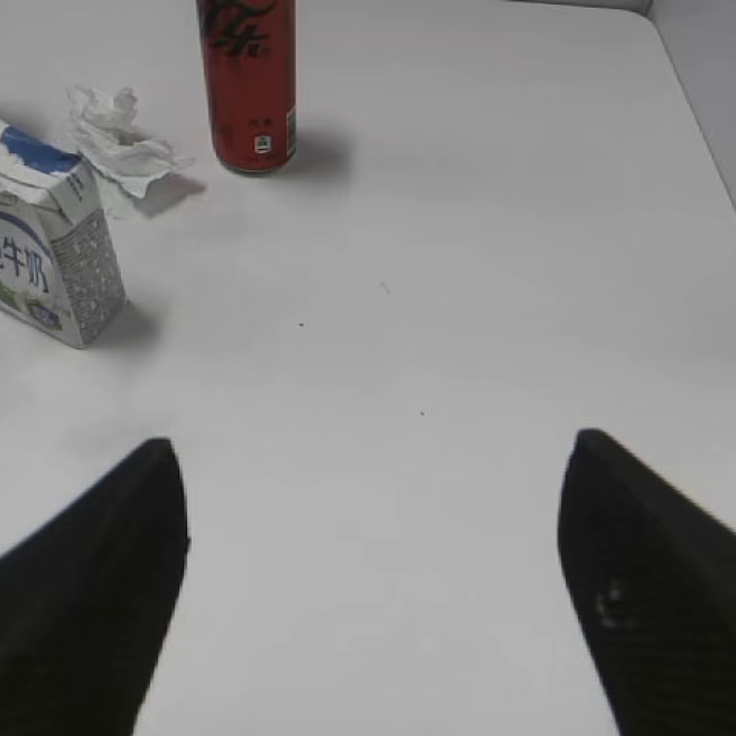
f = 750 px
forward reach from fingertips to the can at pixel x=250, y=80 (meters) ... 0.364
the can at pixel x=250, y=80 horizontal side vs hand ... left
